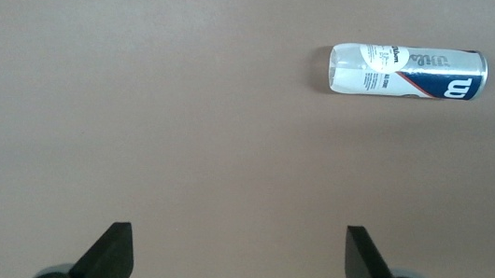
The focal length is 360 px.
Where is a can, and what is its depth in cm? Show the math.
Position in the image: (407, 71)
Opposite edges: (406, 96), (409, 48)
Size in the image = sqrt((409 - 406)^2 + (96 - 48)^2) = 48 px
True size ≈ 7.0 cm
Depth = focal length * true size / size in the image = 360 * 7.0 / 48 = 52.5 cm
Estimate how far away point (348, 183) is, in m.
0.620
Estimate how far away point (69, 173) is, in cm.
63.3
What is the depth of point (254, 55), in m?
0.583
